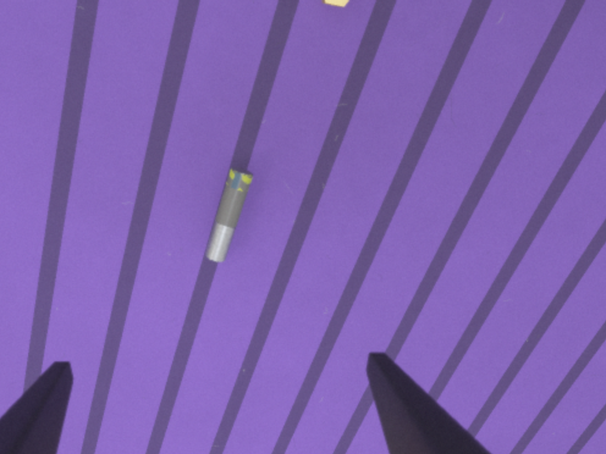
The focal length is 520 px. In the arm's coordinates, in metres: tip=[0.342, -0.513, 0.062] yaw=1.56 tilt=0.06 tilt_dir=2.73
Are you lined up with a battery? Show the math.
Battery: at (229, 214)
Where the gripper would land: (210, 211)
Error right in the image ≈ 0.008 m
Error up in the image ≈ 0.002 m
Image right, in the arm's axes = (cos(yaw), sin(yaw)) = (cos(1.56), sin(1.56)) = (0.011, 1.000)
Image up, in the arm's axes = (-sin(yaw), cos(yaw)) = (-1.000, 0.011)
Move = error right · image right + error up · image up = 0.008 · (0.011, 1.000) + 0.002 · (-1.000, 0.011) = (-0.002, 0.008) m
Target = tip + move = (0.342, -0.513) + (-0.002, 0.008) = (0.340, -0.505) m
Distance to move = √((-0.002)² + 0.008²) = 0.008 m
Lined up (within 0.02 m)? 0.008 < 0.02, so yes
